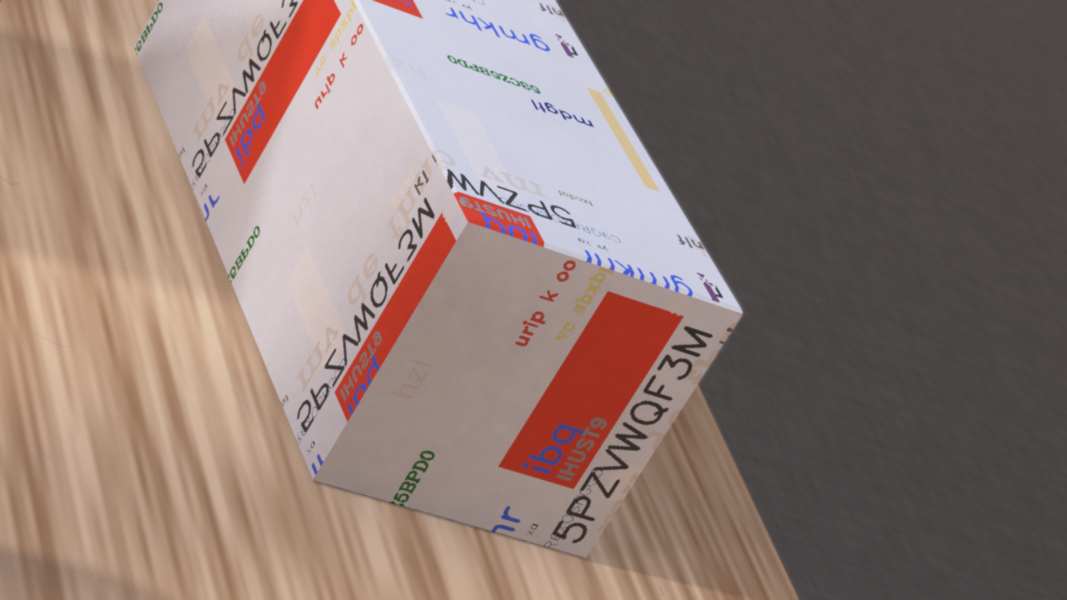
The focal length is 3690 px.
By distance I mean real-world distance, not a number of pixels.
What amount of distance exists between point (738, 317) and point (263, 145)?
129mm

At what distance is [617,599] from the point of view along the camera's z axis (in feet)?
2.724

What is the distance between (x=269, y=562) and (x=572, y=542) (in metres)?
0.095

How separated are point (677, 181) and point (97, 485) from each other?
2.366m

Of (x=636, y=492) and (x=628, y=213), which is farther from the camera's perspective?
(x=636, y=492)

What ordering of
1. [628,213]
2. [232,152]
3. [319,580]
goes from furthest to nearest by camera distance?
[232,152]
[628,213]
[319,580]

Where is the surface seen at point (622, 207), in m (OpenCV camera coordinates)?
(0.020, -0.021, 0.825)

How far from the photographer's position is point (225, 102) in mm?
892

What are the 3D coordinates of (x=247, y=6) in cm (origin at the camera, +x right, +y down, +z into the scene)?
(-7.0, -7.1, 89.7)

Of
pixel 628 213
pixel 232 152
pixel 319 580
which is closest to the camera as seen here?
pixel 319 580

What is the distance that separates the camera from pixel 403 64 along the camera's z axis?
829mm

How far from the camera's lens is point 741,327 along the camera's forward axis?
9.539 ft

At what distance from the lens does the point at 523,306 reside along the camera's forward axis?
0.792 m

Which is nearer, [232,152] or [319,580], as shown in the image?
[319,580]

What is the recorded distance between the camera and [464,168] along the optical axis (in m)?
0.796

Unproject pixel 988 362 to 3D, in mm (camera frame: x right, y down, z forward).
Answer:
(386, 53, 3126)

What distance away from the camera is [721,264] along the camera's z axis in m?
2.999

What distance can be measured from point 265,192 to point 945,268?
8.028 ft

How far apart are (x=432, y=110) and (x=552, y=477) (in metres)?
0.086

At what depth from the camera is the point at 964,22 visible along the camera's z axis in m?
3.955

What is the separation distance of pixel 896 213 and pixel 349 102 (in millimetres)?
2516

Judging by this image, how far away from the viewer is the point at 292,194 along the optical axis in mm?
848

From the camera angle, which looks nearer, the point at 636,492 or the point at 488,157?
the point at 488,157
